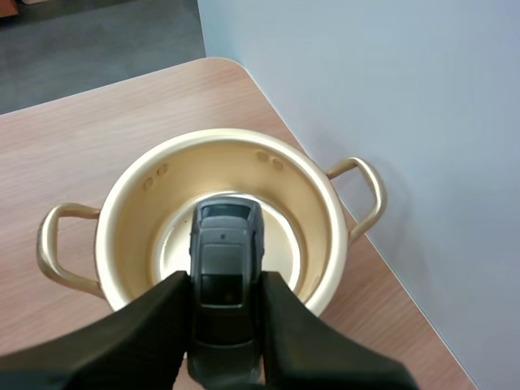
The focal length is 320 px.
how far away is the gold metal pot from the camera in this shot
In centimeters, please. About 24.8 cm
